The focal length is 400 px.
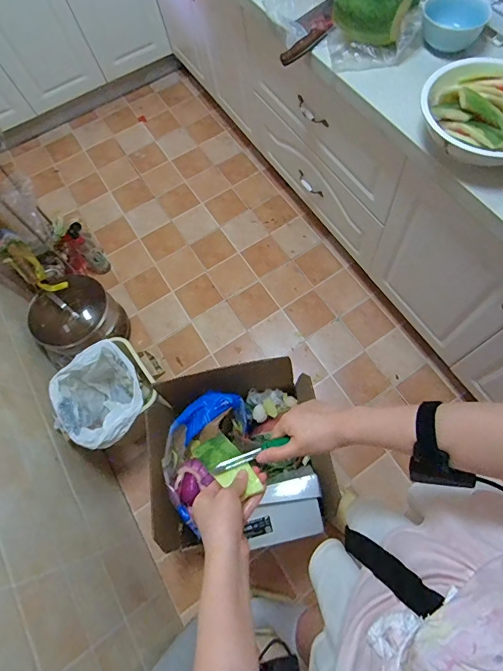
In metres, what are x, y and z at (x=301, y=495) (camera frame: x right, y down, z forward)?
(0.116, 0.352, 0.927)

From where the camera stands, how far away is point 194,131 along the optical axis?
5.742 ft

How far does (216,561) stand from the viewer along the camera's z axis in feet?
1.33

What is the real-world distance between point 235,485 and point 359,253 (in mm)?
971

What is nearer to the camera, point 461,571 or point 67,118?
point 461,571

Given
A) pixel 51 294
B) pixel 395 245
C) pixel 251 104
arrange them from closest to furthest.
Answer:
pixel 395 245
pixel 51 294
pixel 251 104

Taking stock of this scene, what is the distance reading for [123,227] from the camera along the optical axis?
1.60 meters

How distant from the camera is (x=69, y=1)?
1.43 m

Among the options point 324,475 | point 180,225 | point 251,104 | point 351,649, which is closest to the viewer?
point 351,649

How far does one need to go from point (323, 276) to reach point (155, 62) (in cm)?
137.5

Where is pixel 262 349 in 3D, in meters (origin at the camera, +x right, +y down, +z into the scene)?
(0.042, 0.042, 1.381)

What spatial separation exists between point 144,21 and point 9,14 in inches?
19.90

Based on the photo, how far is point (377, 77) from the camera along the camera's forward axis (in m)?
0.78

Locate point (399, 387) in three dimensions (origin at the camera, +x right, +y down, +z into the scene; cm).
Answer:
(49.4, 16.7, 130.8)

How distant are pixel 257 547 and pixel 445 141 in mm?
889

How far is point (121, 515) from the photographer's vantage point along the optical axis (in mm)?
1198

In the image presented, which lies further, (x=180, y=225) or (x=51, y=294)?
(x=180, y=225)

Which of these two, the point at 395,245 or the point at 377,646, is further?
the point at 395,245

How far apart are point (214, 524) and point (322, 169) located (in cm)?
104.1

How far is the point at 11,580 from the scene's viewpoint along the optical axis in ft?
2.37

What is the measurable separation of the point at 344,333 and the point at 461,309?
17.76 inches

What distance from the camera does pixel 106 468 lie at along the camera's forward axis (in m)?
1.25

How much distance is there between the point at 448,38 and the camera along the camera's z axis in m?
0.74
